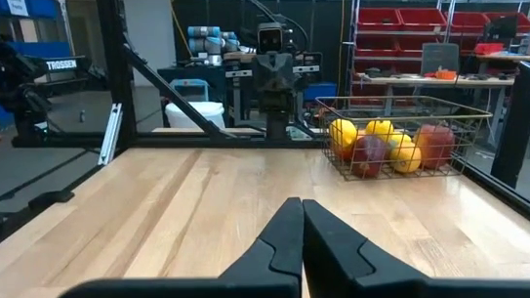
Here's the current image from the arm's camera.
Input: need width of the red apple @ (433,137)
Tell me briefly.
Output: From the image, the width of the red apple @ (433,137) is estimated at 6.6 cm.
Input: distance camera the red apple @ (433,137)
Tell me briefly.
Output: The red apple @ (433,137) lies at roughly 61.5 cm from the camera.
